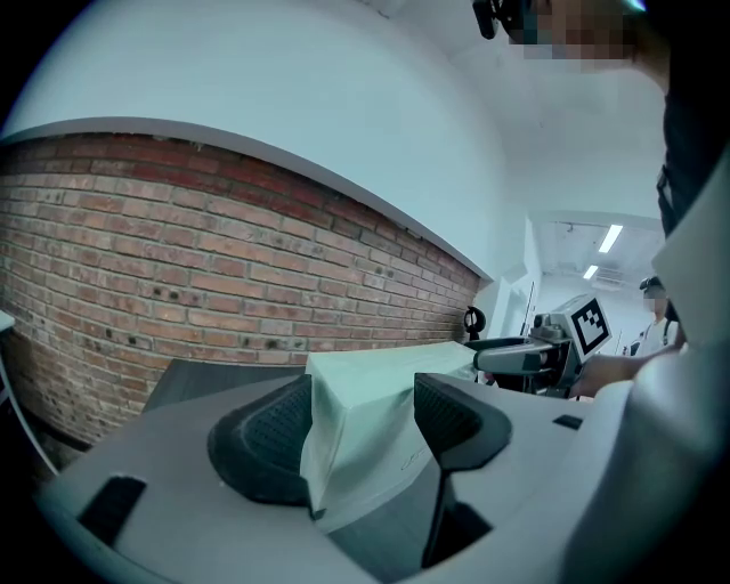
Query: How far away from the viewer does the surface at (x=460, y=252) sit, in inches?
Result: About 35.2 in
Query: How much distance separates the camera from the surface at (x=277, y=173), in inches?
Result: About 18.4 in
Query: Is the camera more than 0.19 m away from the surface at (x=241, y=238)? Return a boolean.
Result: True
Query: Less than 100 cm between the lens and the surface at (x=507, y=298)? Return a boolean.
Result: False
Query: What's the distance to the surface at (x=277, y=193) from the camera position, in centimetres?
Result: About 48.4 cm
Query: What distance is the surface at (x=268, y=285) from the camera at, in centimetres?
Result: About 52.3 cm
